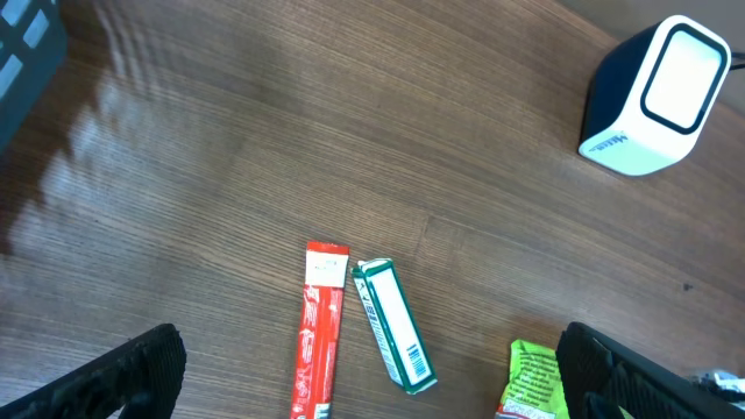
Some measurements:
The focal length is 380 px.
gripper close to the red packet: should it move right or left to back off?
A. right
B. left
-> A
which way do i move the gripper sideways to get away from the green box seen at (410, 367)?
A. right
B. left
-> B
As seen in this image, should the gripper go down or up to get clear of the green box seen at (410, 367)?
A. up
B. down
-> A
